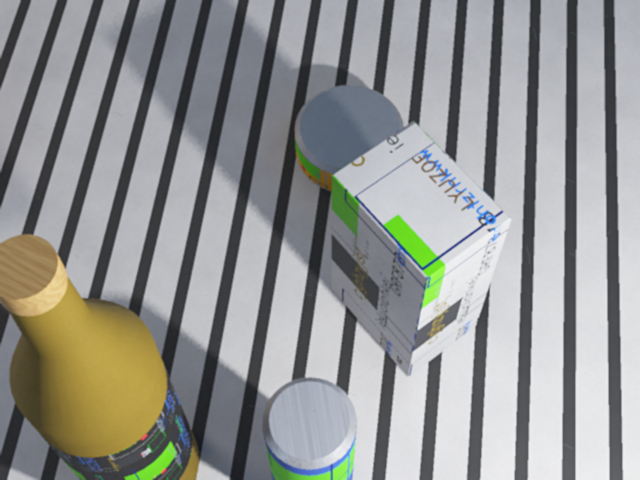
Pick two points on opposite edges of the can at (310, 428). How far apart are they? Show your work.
Physical size ≈ 5.2 cm
Edges: (263, 428), (356, 428)
Size in pixels = 356 − 263 = 93 px
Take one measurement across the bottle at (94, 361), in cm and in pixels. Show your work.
Physical size ≈ 7.4 cm
Edges: (13, 396), (152, 337)
Size in pixels = √((152 − 13)² + (396 − 337)²) = 151 px
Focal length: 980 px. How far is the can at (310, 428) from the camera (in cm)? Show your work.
Depth = focal length × physical size / size in pixels = 980 × 5.2 / 93 = 54.8 cm
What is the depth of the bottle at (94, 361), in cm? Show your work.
Depth = focal length × physical size / size in pixels = 980 × 7.4 / 151 = 48.0 cm
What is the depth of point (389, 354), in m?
0.702
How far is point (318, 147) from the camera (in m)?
0.748
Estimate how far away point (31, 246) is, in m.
0.408
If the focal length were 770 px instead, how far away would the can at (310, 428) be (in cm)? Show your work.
Depth = focal length × physical size / size in pixels = 770 × 5.2 / 93 = 43.1 cm
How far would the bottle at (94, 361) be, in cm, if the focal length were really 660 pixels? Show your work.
Depth = focal length × physical size / size in pixels = 660 × 7.4 / 151 = 32.3 cm
